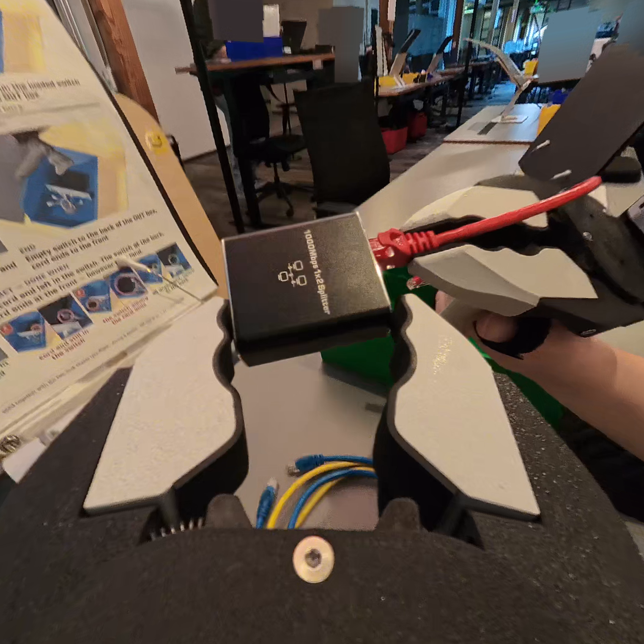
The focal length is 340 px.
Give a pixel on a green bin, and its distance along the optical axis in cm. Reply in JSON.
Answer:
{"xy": [360, 358], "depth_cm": 44.8}

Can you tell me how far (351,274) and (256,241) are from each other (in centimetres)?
4.0

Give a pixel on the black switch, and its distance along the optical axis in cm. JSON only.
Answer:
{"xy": [303, 283], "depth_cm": 12.5}

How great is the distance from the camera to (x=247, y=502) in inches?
13.41

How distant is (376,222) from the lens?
0.98 meters

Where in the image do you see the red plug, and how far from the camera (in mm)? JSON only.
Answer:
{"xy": [388, 246], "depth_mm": 138}

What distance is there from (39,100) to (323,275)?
324mm

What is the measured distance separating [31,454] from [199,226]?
0.33 meters

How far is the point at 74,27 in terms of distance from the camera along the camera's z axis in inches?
130.33

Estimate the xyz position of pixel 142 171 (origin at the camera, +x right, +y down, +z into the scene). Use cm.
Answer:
(-18.1, -15.2, 34.0)

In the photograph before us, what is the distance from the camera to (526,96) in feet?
11.31

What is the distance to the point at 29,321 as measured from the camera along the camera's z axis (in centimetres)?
26.7

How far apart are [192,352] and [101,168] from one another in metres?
0.31

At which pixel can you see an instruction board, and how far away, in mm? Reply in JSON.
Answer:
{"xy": [44, 244], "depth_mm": 278}

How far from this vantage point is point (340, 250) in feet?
0.43

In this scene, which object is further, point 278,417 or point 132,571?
point 278,417

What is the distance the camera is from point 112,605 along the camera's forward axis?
0.145ft

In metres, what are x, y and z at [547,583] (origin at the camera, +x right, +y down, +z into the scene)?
(0.033, 0.039, 0.051)

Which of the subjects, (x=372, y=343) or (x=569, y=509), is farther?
(x=372, y=343)

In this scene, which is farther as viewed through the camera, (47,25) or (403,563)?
(47,25)

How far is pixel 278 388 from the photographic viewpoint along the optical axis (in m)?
0.46
